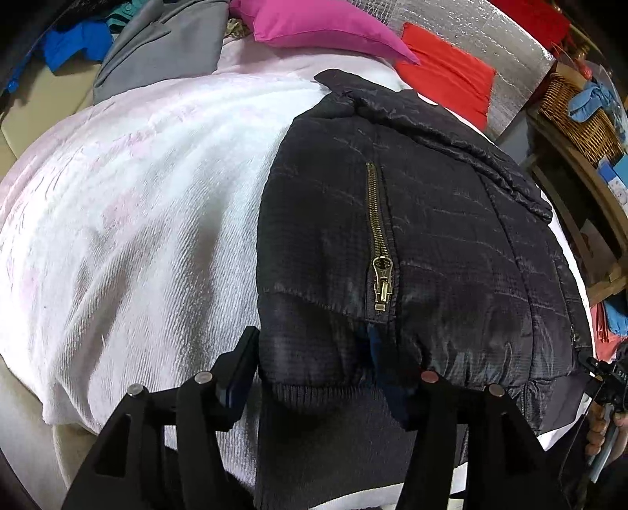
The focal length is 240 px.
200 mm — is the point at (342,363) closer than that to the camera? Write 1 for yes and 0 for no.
1
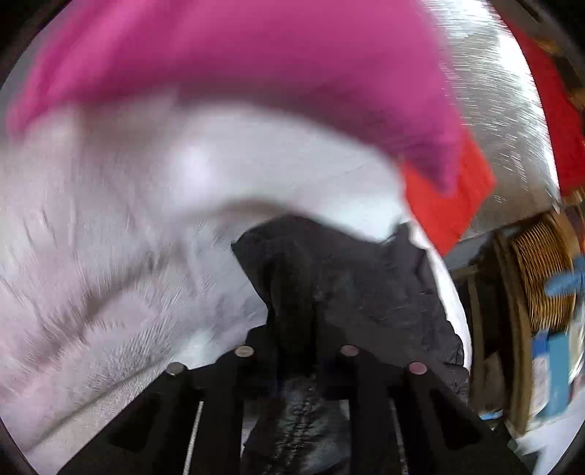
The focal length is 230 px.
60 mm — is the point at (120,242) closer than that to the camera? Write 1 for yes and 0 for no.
0
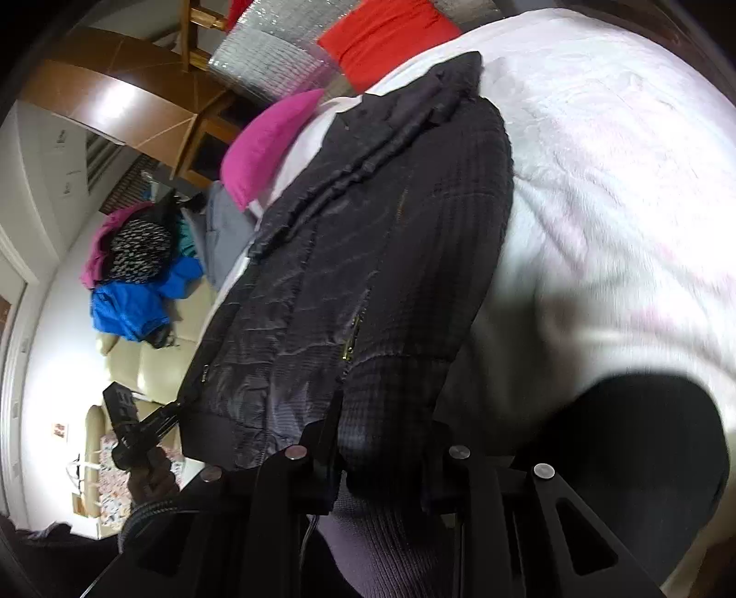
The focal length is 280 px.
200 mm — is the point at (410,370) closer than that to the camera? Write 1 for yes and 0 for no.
1
